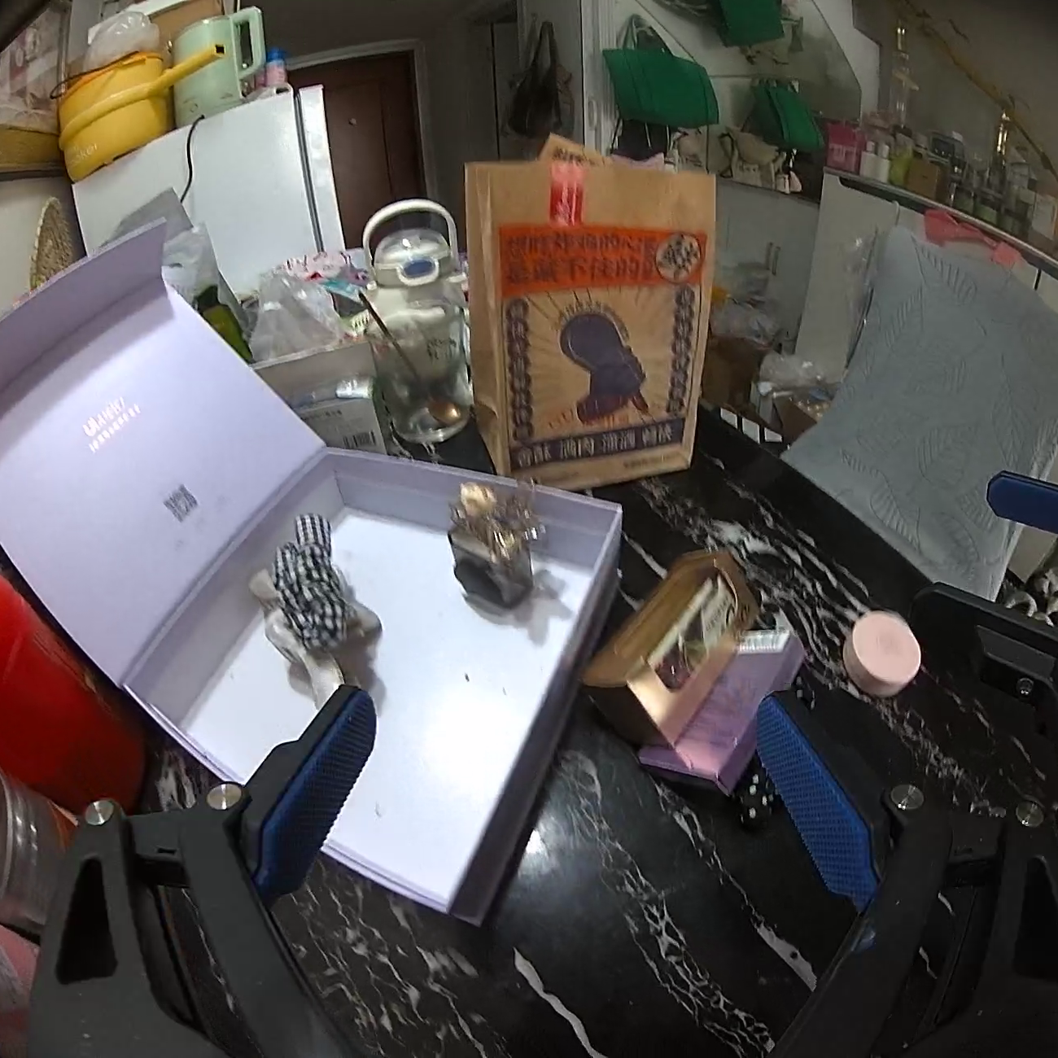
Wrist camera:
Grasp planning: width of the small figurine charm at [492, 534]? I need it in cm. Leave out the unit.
4.7
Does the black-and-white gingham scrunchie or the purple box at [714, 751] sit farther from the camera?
black-and-white gingham scrunchie
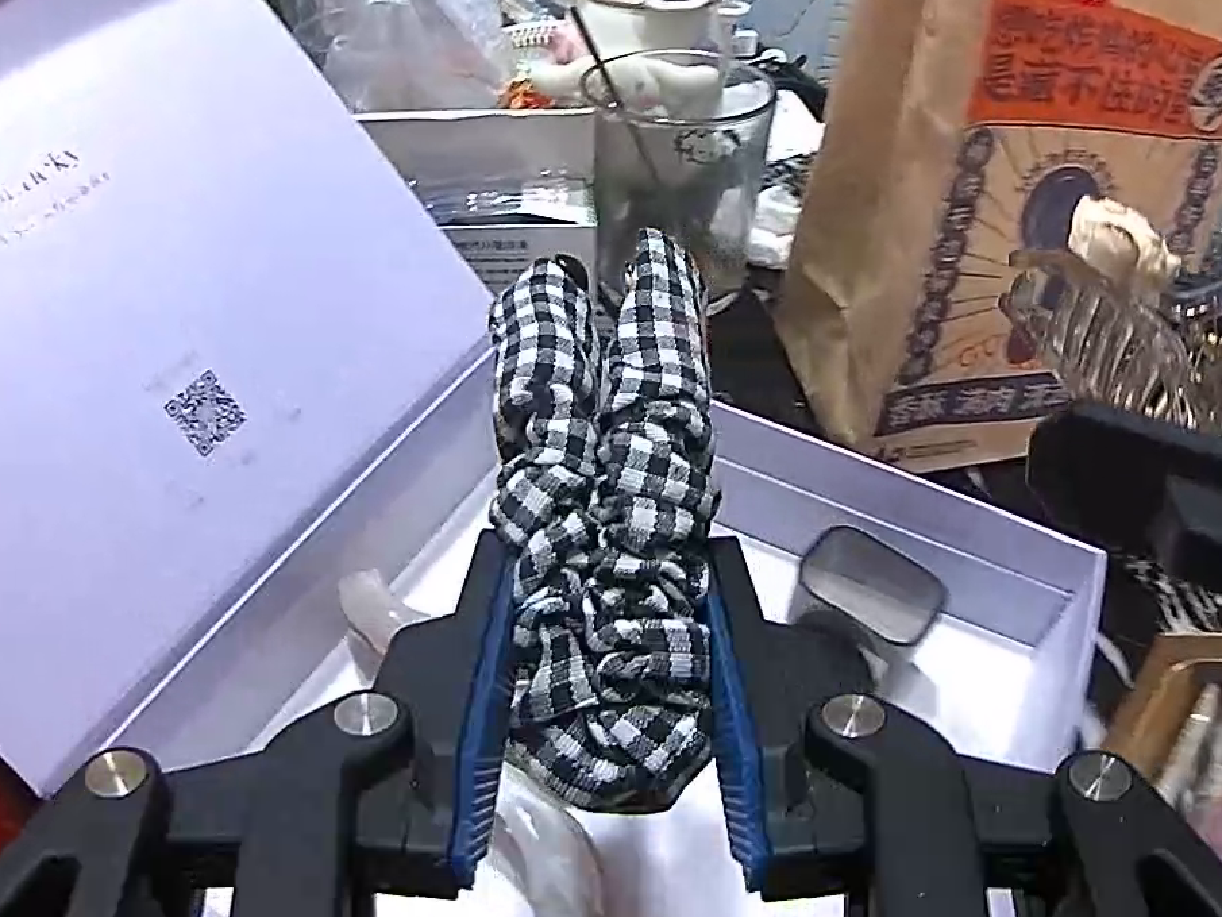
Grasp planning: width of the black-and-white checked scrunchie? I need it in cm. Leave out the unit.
3.0
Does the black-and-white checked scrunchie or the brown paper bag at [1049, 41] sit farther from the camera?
brown paper bag
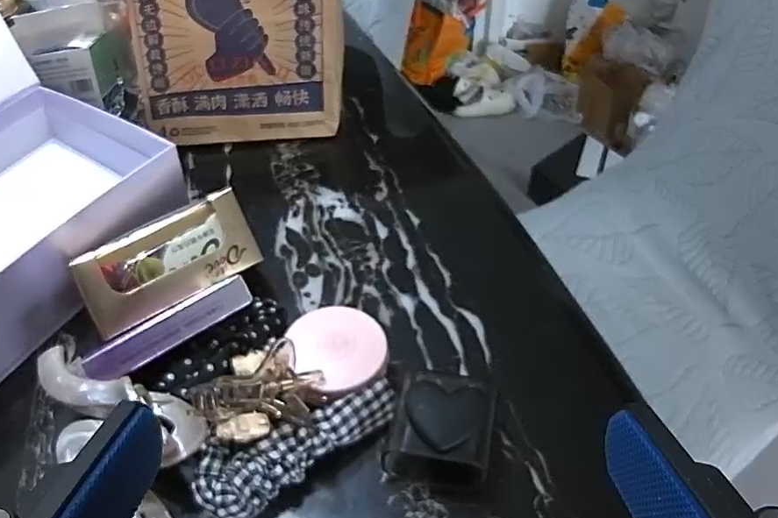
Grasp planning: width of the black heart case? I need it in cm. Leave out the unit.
4.2
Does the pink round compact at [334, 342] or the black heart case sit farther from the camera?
pink round compact
